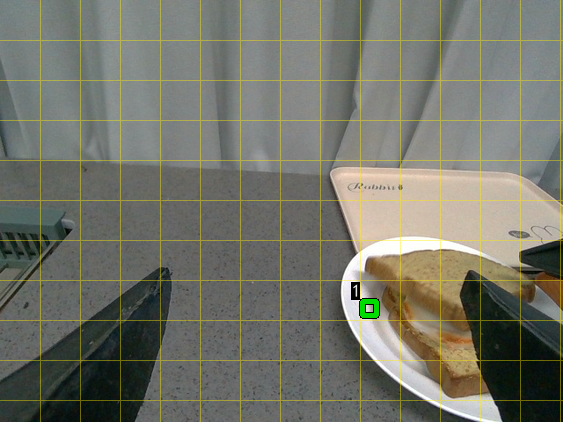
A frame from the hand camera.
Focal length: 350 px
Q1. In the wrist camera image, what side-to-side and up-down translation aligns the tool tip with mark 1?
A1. Right: 3.3 in, then down: 7.9 in.

